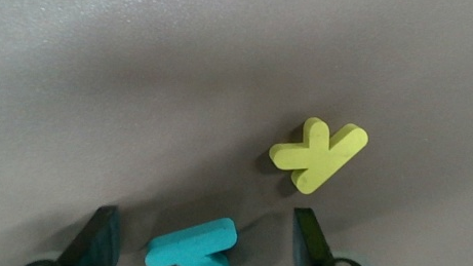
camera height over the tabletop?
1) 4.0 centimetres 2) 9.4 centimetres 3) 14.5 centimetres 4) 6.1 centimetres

3

